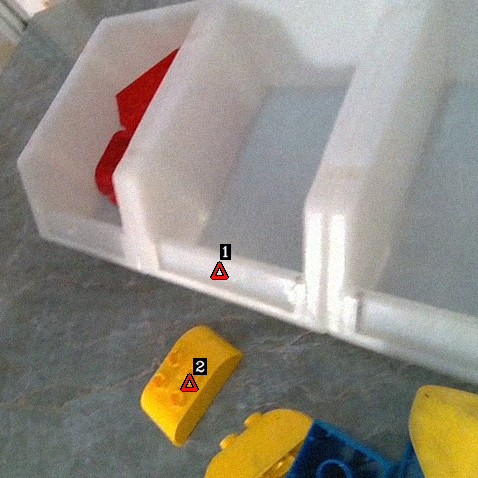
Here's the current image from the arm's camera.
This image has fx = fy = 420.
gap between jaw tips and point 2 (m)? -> 0.137 m away.
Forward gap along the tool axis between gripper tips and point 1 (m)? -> Approx. 0.128 m.
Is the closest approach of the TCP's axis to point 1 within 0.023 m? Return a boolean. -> False
